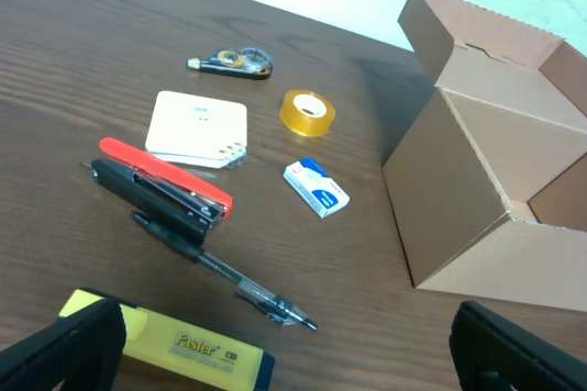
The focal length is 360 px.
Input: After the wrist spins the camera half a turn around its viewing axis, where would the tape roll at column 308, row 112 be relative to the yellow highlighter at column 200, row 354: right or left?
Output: Left
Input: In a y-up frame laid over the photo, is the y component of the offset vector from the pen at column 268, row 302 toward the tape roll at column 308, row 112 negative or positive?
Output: Positive
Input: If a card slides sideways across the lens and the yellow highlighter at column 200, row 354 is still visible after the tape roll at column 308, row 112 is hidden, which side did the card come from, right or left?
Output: Right
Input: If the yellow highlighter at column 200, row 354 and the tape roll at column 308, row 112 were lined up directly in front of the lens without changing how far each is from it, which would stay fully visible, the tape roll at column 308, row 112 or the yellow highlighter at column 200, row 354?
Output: The yellow highlighter
